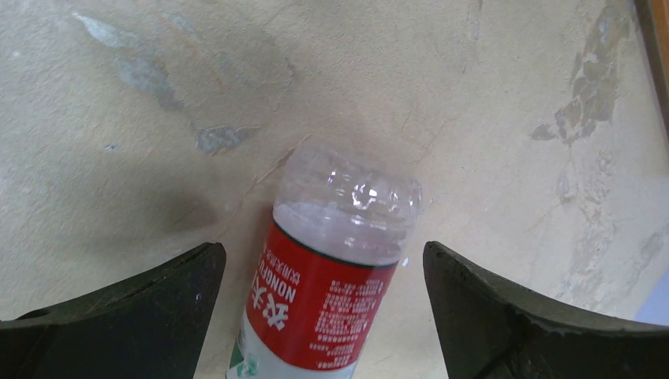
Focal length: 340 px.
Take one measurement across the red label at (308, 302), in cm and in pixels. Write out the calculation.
Physical size ≈ 5.8 cm
Edge pixels: (253, 283), (370, 324)
Apparent size = sqrt((370 - 253)^2 + (324 - 283)^2) = 124 px
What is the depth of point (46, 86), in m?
0.118
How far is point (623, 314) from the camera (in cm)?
56.6
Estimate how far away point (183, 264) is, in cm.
11.1
